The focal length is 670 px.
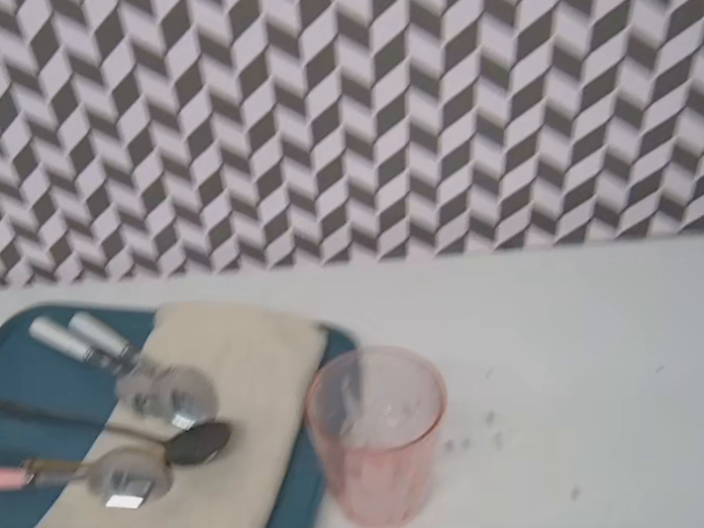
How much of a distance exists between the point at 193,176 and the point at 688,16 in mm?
378

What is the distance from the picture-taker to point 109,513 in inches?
14.52

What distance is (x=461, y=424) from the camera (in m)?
0.455

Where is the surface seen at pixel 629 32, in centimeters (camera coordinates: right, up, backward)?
(18.9, 14.8, -55.4)

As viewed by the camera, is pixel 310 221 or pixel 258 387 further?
pixel 310 221

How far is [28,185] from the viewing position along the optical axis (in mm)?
581

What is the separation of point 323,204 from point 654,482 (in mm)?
325

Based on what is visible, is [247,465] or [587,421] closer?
[247,465]

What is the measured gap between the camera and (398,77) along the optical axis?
0.560 metres

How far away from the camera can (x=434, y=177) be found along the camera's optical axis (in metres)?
0.605

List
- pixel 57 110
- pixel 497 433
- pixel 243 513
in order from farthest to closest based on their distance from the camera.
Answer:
pixel 57 110 > pixel 497 433 > pixel 243 513

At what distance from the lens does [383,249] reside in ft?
2.075

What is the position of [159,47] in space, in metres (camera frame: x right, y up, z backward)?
(-0.153, 0.156, -0.532)

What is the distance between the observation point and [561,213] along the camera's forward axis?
0.626 metres

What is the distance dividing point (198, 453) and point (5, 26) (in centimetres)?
35.3

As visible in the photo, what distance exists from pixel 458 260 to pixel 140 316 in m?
0.274

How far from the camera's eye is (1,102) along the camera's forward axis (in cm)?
54.4

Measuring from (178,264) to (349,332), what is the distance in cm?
19.6

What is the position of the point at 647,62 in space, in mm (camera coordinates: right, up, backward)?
(207, 130, -567)

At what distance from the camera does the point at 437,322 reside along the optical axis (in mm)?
539

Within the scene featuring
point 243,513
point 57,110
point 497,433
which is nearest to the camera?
point 243,513

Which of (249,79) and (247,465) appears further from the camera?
(249,79)

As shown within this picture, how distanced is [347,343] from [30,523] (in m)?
0.262
